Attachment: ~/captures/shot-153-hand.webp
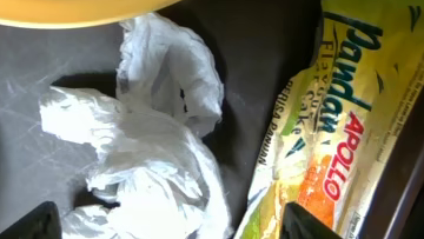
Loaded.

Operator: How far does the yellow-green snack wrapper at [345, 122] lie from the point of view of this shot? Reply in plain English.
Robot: Looks like 135 mm.
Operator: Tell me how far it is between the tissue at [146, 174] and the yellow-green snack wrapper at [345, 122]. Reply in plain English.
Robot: Just about 69 mm.
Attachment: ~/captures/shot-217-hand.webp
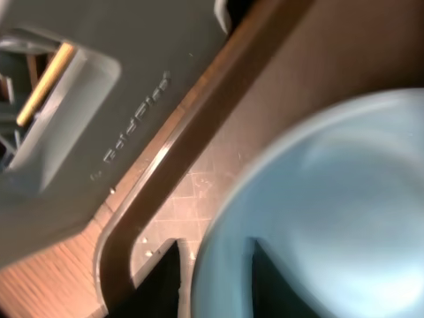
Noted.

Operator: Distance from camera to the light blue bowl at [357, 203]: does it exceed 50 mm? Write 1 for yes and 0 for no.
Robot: 1
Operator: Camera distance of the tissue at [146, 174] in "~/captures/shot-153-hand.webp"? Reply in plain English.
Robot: Approximately 127 mm.
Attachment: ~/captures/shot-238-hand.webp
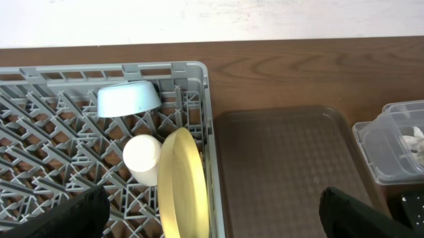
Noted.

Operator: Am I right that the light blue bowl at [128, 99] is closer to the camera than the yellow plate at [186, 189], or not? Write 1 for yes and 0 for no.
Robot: 0
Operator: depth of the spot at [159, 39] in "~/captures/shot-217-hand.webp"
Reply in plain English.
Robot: Around 94 mm.
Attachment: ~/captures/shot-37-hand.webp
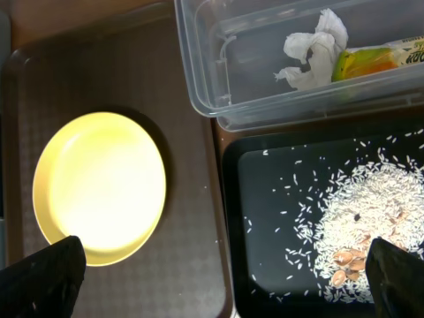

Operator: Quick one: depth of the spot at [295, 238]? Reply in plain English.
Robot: Maybe 303 mm.
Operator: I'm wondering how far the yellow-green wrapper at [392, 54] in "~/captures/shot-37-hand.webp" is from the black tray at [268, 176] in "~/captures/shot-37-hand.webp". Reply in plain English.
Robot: My estimate is 171 mm.
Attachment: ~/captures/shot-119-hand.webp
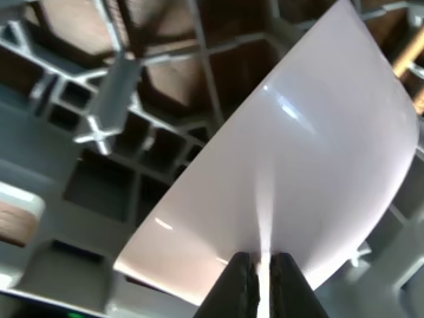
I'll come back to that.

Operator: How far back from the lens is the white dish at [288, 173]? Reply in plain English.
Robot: Roughly 90 mm.
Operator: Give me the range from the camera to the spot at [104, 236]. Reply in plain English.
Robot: 160 mm.
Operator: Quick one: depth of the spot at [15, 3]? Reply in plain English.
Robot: Roughly 163 mm from the viewpoint.
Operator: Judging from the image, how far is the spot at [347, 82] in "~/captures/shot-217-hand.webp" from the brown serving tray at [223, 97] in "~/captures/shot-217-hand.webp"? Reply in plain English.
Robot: About 56 mm.
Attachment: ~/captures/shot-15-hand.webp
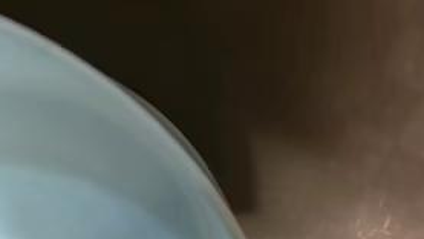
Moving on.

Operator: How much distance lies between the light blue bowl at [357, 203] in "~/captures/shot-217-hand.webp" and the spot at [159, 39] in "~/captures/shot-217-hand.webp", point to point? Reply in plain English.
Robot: About 92 mm apart.
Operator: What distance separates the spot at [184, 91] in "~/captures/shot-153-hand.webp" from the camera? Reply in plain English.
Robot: Around 134 mm.
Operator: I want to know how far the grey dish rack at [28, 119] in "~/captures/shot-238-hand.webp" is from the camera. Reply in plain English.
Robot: 470 mm.
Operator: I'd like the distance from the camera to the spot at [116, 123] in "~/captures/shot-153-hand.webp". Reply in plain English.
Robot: Depth: 131 mm.
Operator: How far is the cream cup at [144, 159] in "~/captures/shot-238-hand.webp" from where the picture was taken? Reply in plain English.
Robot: It's roughly 335 mm from the lens.
